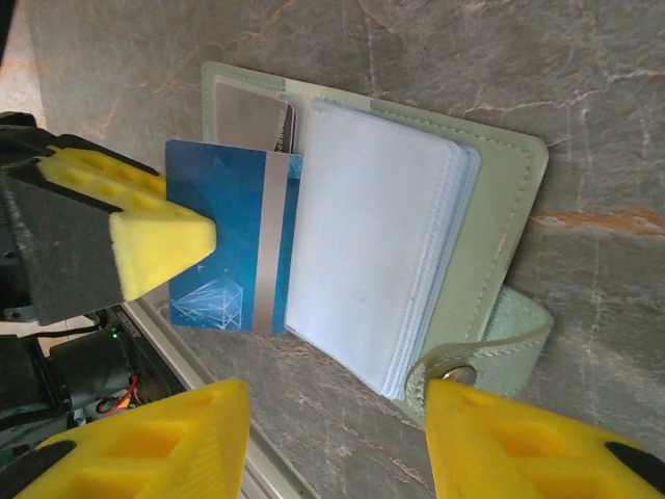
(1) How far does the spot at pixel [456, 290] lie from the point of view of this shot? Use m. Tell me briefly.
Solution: The spot at pixel [456, 290] appears at a camera distance of 0.129 m.
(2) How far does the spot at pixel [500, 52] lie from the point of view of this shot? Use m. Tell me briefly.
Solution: The spot at pixel [500, 52] appears at a camera distance of 0.104 m.
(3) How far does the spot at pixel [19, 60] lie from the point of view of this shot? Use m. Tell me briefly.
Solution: The spot at pixel [19, 60] appears at a camera distance of 0.493 m.
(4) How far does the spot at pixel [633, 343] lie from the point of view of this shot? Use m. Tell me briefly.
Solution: The spot at pixel [633, 343] appears at a camera distance of 0.097 m.
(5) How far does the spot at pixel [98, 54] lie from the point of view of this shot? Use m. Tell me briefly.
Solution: The spot at pixel [98, 54] appears at a camera distance of 0.303 m.
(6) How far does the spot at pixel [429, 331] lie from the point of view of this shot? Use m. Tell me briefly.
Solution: The spot at pixel [429, 331] appears at a camera distance of 0.140 m.
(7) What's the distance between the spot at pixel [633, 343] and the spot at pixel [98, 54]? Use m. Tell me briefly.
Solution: Going straight from the spot at pixel [633, 343] to the spot at pixel [98, 54] covers 0.365 m.
